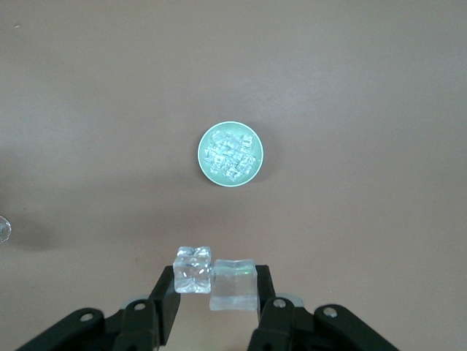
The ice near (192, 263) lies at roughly 0.149 m from the camera.
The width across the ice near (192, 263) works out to 0.019 m.
